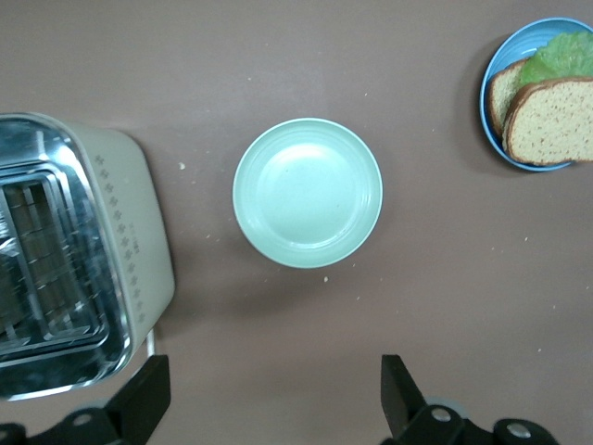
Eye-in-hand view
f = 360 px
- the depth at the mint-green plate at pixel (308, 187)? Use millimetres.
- 491 millimetres
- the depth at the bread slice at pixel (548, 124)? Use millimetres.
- 459 millimetres
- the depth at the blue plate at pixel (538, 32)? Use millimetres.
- 483 millimetres
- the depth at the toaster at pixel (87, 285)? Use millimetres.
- 312 millimetres
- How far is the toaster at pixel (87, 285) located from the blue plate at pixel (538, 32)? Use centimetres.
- 62.3 centimetres
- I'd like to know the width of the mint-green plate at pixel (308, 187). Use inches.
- 7.8 inches
